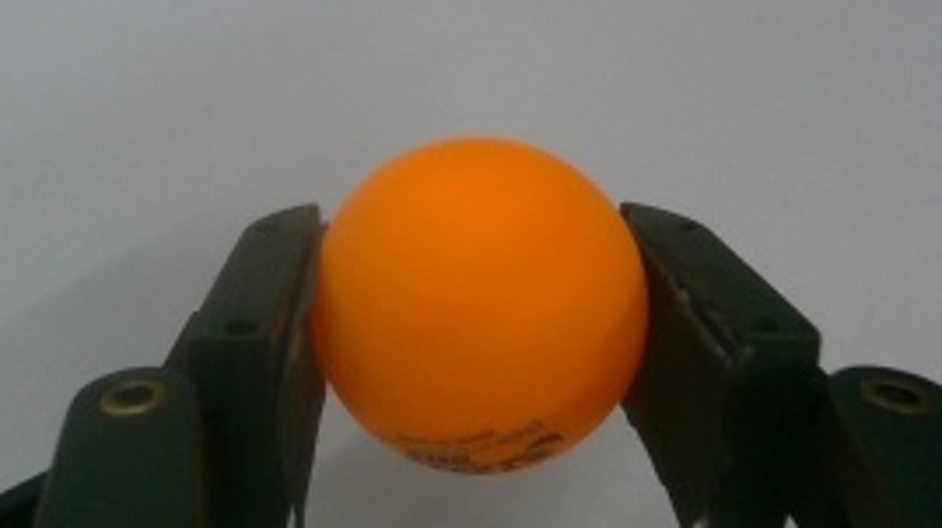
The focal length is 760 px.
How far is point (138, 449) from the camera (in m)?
0.061
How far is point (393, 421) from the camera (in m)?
0.071
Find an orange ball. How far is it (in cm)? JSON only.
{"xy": [481, 302], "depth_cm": 6.5}
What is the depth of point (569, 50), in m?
0.211
